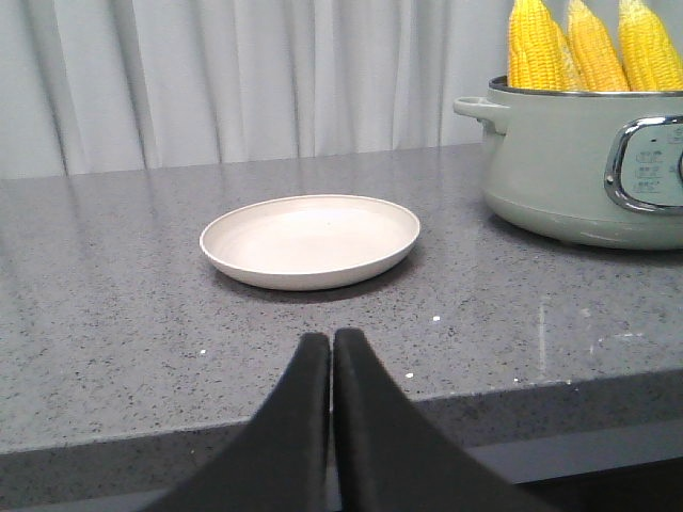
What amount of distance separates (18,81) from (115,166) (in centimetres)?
17.6

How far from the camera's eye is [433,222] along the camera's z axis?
0.556 meters

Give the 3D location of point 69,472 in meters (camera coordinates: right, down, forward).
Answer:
(-0.133, 0.122, 0.277)

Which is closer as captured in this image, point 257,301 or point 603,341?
point 603,341

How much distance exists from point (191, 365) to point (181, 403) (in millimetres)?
37

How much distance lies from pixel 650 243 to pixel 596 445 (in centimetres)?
17.6

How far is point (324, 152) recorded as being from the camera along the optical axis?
35.05 inches

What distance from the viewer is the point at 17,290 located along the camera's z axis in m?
0.448

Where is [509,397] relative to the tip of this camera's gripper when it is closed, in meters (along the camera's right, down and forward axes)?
(0.101, 0.061, 0.181)

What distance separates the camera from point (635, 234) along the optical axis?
1.373 feet

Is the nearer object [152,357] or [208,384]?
[208,384]

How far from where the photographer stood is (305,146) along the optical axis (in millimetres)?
886

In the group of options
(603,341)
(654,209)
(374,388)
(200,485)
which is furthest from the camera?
(654,209)

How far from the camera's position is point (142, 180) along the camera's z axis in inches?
30.83

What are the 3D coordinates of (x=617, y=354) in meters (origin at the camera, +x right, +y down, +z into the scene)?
(0.172, 0.072, 0.323)

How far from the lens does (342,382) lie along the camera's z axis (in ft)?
0.302

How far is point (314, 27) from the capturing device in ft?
2.675

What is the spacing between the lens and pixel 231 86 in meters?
0.834

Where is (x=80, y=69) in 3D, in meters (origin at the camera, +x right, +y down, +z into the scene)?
(-0.363, -0.242, 0.788)

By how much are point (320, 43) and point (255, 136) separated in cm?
17.6

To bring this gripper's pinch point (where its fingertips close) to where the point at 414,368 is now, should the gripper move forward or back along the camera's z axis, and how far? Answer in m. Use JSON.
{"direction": "forward", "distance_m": 0.200}

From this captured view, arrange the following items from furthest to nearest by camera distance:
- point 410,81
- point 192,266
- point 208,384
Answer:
point 410,81 → point 192,266 → point 208,384

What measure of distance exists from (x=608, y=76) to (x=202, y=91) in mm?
561

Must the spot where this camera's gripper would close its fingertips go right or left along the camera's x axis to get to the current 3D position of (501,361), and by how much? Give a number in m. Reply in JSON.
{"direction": "right", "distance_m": 0.103}

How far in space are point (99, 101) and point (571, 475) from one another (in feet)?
2.527

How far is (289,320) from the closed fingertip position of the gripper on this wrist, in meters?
0.259

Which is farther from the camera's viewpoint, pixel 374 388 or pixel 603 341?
pixel 603 341
